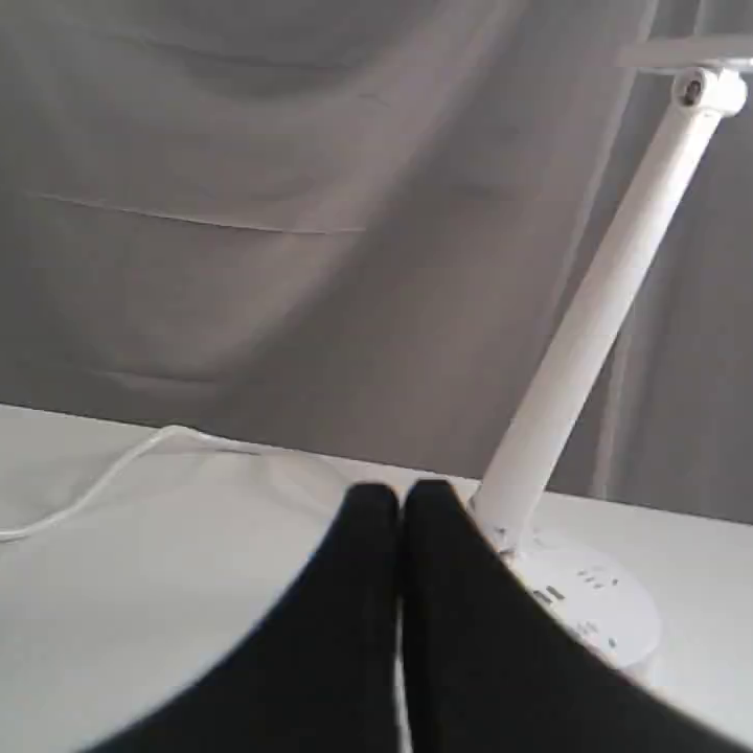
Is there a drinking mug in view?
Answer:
No, there isn't.
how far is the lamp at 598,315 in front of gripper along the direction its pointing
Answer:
13.5 in
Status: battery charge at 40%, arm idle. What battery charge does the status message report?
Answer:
40%
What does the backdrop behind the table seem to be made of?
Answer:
Grey fabric
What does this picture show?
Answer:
A white desk lamp and a white cable rest on a pale tabletop in front of a grey curtain, with dark gripper fingers in the foreground.
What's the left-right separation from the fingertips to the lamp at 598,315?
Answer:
right: 4.3 in
